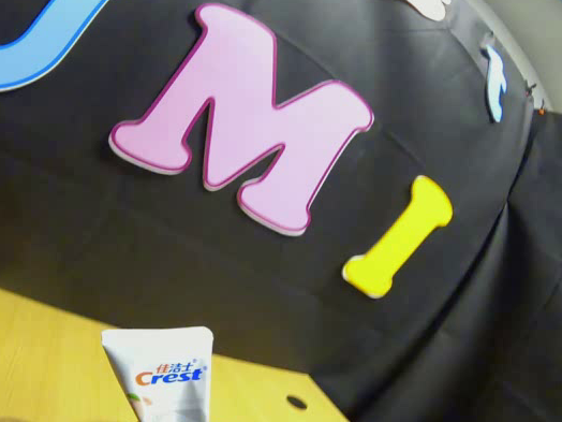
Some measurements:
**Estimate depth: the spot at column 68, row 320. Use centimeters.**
About 47 cm.

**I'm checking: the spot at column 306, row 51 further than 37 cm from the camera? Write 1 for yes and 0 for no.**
1

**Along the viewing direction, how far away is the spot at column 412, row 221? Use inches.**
About 28 in.

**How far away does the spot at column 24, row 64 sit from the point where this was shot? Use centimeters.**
About 32 cm.

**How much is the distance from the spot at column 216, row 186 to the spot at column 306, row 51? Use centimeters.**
About 29 cm.

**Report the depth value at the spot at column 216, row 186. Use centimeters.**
About 51 cm.

